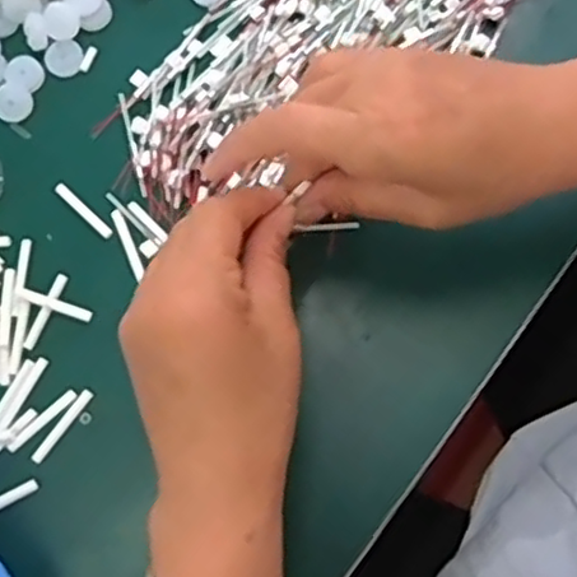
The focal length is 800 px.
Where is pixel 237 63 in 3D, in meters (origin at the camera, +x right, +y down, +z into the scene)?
(-0.027, -0.121, 0.417)

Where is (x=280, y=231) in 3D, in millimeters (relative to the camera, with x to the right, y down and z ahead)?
(-3, -24, 327)

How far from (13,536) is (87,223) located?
0.510 ft

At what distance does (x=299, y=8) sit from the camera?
1.393ft

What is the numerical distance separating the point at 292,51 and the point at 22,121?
0.503 feet

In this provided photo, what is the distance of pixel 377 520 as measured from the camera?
36.6cm

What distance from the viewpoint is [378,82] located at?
0.943ft

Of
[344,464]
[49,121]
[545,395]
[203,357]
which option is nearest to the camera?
[203,357]

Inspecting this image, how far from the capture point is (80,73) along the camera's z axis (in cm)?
43.4

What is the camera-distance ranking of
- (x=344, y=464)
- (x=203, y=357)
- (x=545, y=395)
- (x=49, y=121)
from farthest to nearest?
(x=545, y=395)
(x=49, y=121)
(x=344, y=464)
(x=203, y=357)

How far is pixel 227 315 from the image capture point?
0.283 metres

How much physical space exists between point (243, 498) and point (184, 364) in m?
0.053

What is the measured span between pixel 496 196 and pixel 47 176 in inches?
9.55

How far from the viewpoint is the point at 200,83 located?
417 mm

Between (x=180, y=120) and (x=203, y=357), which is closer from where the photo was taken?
(x=203, y=357)

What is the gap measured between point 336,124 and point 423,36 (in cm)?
15.6

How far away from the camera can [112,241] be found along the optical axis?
41.1 centimetres

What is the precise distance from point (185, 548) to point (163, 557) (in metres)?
0.010

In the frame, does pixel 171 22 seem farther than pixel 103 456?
Yes

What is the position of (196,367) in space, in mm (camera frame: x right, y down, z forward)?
(-32, 27, 283)

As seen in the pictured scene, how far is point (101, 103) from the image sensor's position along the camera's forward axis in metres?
0.428

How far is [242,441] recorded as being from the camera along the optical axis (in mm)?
287

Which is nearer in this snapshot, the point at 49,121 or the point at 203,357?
the point at 203,357
